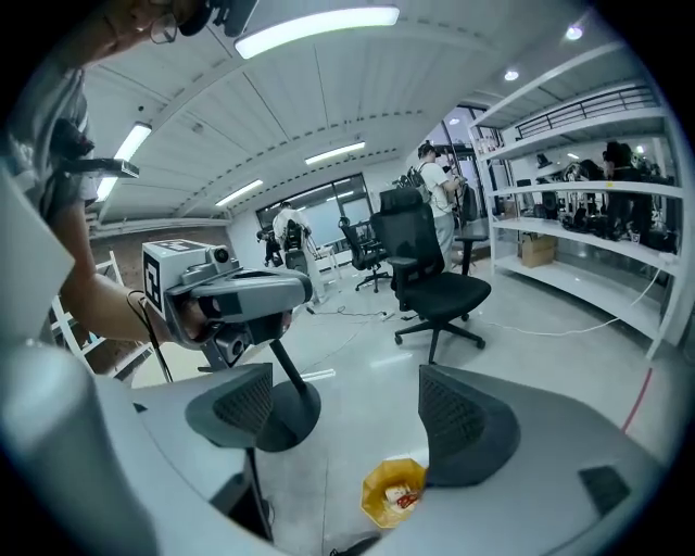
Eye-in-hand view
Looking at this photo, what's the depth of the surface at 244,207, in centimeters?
412.4

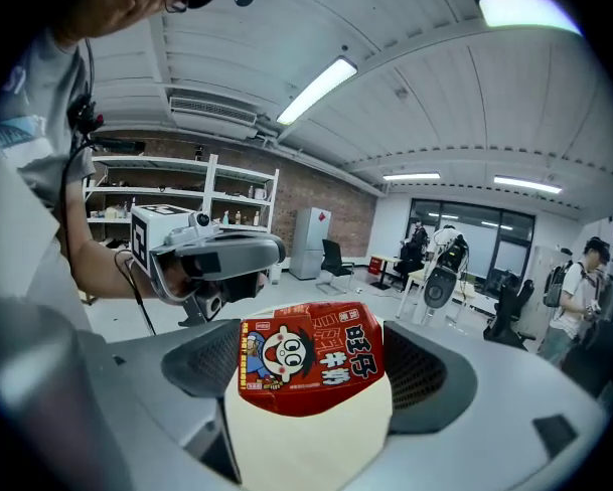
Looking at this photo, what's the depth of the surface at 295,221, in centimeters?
319.2

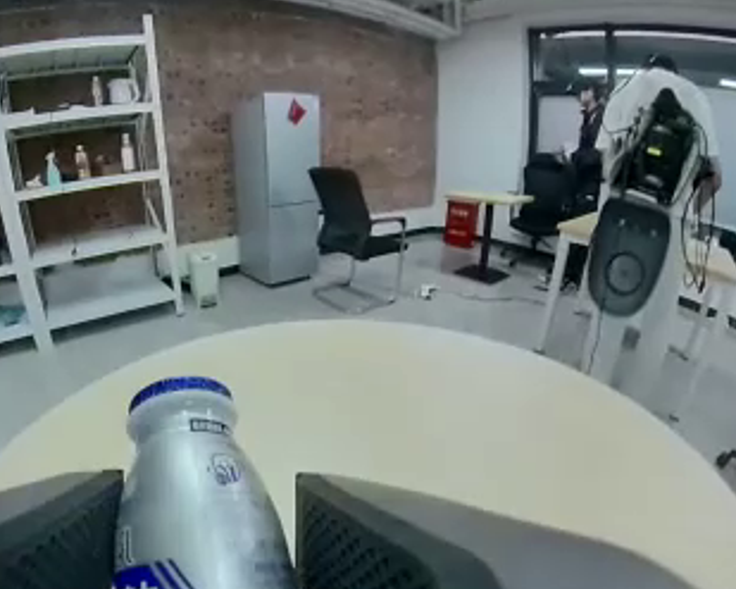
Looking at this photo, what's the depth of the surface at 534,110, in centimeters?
382.1

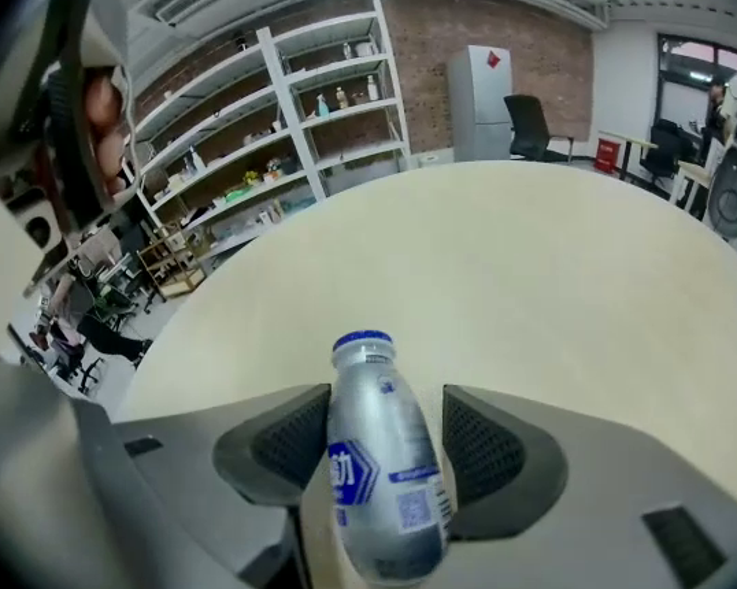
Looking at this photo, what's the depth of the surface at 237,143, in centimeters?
175.5

